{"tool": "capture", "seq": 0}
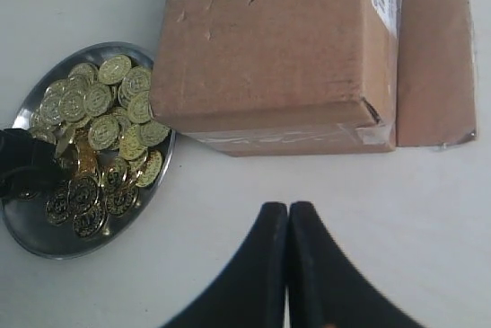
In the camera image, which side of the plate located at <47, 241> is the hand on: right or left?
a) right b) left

a) right

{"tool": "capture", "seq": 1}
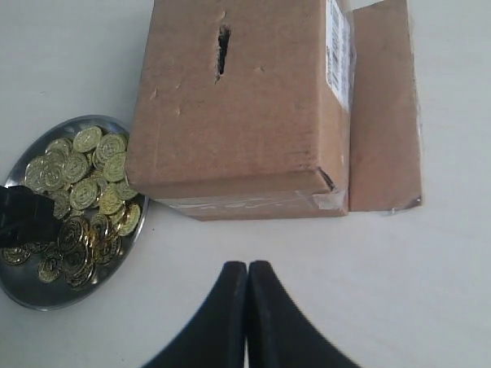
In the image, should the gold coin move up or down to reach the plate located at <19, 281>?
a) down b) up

a) down

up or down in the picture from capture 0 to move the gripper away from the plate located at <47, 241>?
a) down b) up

b) up

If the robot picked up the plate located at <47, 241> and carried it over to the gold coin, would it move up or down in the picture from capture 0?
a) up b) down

a) up

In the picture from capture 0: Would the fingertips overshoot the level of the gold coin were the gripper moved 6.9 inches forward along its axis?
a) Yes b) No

b) No

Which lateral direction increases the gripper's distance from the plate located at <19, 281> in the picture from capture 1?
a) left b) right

b) right

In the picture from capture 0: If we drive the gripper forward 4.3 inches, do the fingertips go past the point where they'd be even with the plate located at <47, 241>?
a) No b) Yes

a) No

